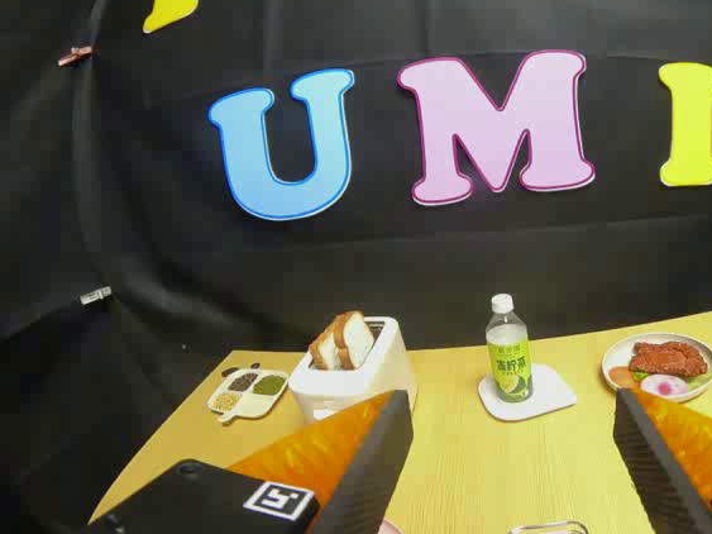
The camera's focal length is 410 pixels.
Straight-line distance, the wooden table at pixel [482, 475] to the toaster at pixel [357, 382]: 21 centimetres.
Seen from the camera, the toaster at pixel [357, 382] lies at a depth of 52 centimetres.
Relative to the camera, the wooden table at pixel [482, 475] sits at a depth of 47 centimetres.
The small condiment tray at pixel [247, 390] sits 82 centimetres from the camera.
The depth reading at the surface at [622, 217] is 64 centimetres.
